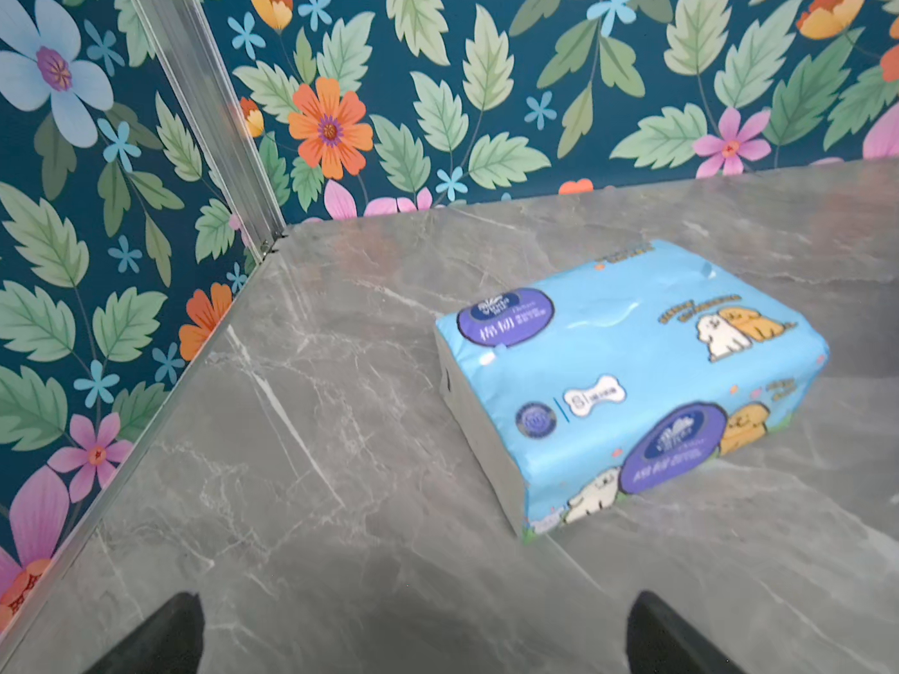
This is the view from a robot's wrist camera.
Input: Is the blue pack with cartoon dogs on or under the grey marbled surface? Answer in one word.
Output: On
Input: What two moves in the plane perpendicular to the gripper's axis would put the TCP in line with the blue tissue pack at (626, 375) in centimetres? A rough figure will do.
Output: Right: 8 centimeters, up: 1 centimeter
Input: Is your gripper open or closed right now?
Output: It is open.
Input: What's the along-axis gap between the gripper tips and the blue tissue pack at (626, 375) in centimetres? A rough figure will do.
Output: 9 centimeters
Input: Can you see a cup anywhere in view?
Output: No, there is no cup in view.
